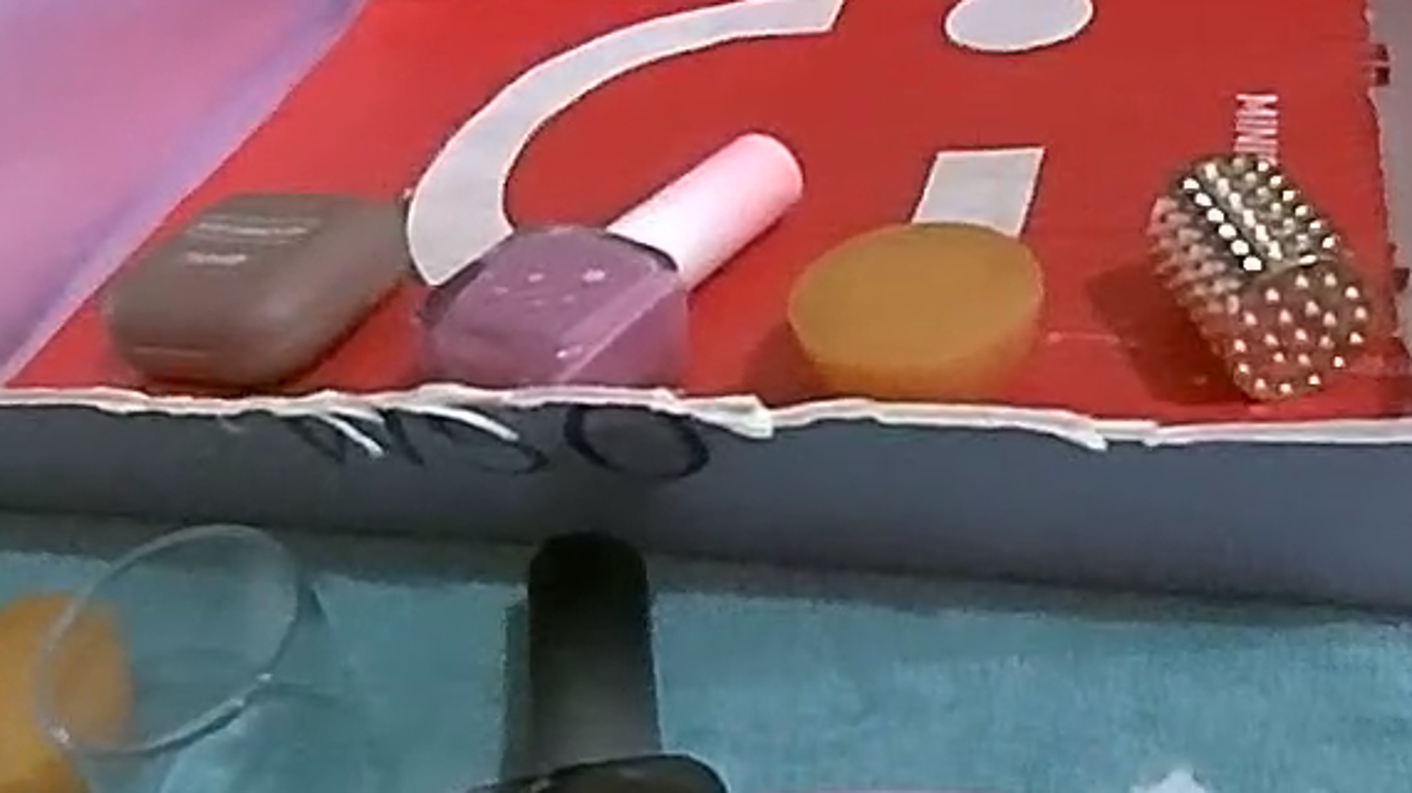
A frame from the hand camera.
1. In a pixel editor, which arrow, right or left, would you hold to drag a marker placed on the studded gold cylinder at (1249, 254) over to the bottle at (561, 298)?
left
2. Suppose the studded gold cylinder at (1249, 254) gets packed so it sits right over the bottle at (561, 298). In the photo, does the studded gold cylinder at (1249, 254) move left or right?
left
